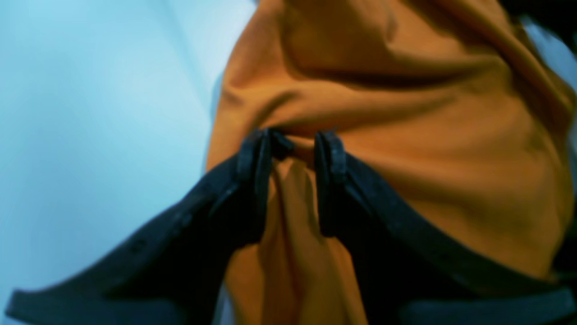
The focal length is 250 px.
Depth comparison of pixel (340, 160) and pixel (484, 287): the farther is pixel (340, 160).
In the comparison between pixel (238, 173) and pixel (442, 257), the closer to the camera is pixel (442, 257).
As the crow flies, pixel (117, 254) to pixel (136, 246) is 0.4 cm.
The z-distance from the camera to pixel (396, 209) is 6.6 cm.
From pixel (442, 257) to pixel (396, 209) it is 1.6 cm.
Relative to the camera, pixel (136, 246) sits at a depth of 5.7 cm.
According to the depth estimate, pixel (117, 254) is 5.5 cm from the camera.
